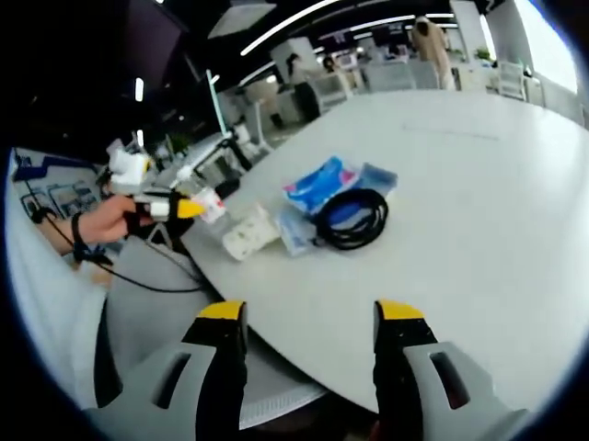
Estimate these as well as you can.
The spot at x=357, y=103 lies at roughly 83.3 cm from the camera.
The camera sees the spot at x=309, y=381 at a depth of 15.1 cm.
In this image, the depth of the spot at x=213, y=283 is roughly 31.1 cm.
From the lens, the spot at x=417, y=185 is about 29.0 cm away.
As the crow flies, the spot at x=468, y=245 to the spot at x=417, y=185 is 14.5 cm.
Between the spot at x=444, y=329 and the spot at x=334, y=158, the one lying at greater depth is the spot at x=334, y=158.
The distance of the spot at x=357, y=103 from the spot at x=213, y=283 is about 96.1 cm.
